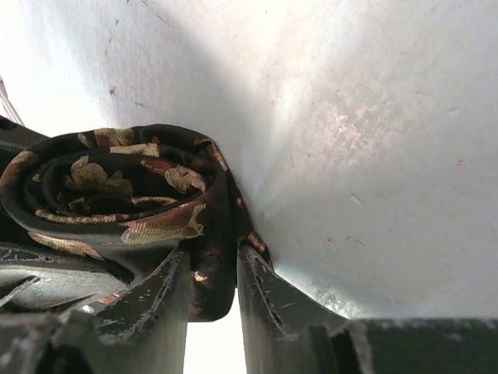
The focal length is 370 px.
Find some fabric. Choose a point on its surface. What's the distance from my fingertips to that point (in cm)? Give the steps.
Where the fingertips would meet: at (212, 249), depth ≈ 14.9 cm
Fabric: at (114, 194), depth ≈ 15.3 cm
Forward = object depth - fingertip depth = 15.3 - 14.9 = 0.4 cm
Right of the fingertips ≈ -4.1 cm
Down from the fingertips ≈ -2.3 cm
Total distance = sqrt(forward^2 + right^2 + down^2) = sqrt(0.4^2 + (-4.1)^2 + (-2.3)^2) = 4.7 cm
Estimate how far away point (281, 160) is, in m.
0.115
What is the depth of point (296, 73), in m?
0.096
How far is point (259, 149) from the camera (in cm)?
12.1
